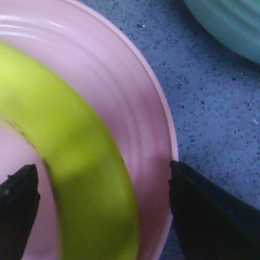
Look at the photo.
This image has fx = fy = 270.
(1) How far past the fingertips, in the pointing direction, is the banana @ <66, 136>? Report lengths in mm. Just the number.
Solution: 10
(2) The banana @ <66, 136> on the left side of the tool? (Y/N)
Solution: Y
